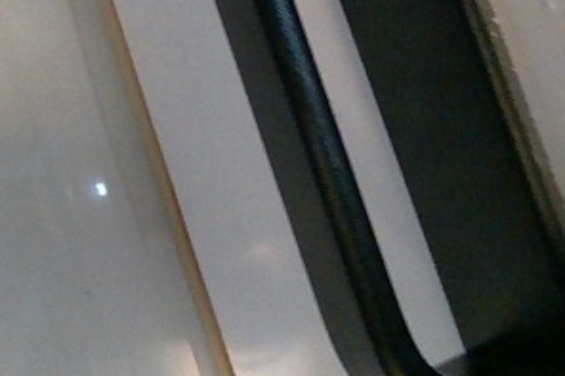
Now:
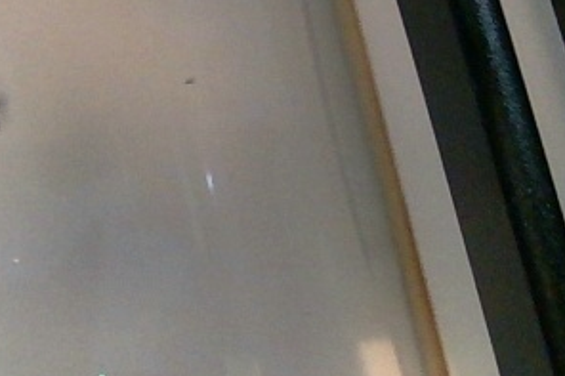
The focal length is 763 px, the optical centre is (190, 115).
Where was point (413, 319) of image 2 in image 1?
[190, 288]
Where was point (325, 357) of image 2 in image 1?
[110, 332]
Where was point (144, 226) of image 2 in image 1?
out of view
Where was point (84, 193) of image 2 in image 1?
out of view
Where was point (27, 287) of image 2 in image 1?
out of view
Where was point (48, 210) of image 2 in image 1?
out of view
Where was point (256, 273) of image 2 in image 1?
[37, 259]
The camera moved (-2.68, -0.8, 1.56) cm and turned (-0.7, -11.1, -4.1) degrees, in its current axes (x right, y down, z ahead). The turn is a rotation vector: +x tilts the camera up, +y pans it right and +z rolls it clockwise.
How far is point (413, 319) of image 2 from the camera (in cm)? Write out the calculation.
Same point in image 1: (190, 288)
Lens distortion: small
With the camera's turn undone = (190, 288) rotated by (0.7, 11.1, 4.1) degrees = (327, 286)
Disparity in x = 327 - 413 = -86 px
Pixels from centre = 327 - 190 = 137 px
Depth = (focal length * move right - pixels from centre * move ahead) / disparity = (763 * (-2.68) - 137 * 1.56) / (-86) = (-2044.84 - 213.72) / (-86) = -2258.56 / (-86) = 26.3 cm
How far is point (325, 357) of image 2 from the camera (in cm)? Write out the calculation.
Same point in image 1: (110, 332)
Lens distortion: small
With the camera's turn undone = (110, 332) rotated by (0.7, 11.1, 4.1) degrees = (243, 320)
Disparity in x = 243 - 325 = -82 px
Pixels from centre = 243 - 190 = 53 px
Depth = (focal length * move right - pixels from centre * move ahead) / disparity = (763 * (-2.68) - 53 * 1.56) / (-82) = (-2044.84 - 82.68) / (-82) = -2127.52 / (-82) = 25.9 cm
